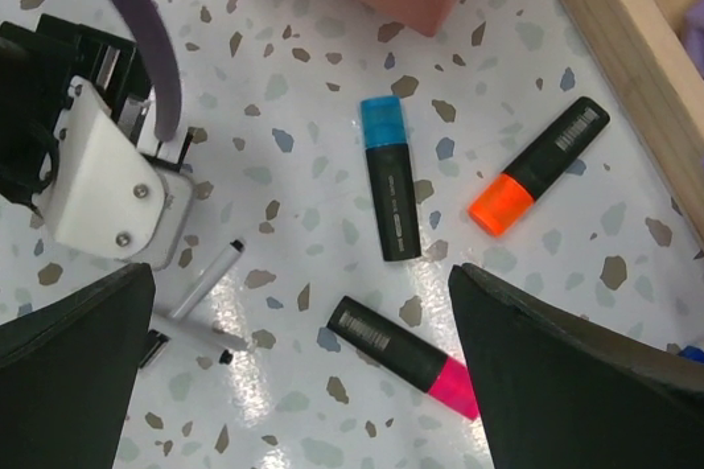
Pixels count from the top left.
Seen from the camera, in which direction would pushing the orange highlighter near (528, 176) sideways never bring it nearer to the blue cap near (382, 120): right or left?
right
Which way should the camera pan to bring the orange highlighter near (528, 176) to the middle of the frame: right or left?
right
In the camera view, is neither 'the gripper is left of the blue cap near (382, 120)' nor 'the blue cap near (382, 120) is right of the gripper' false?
yes
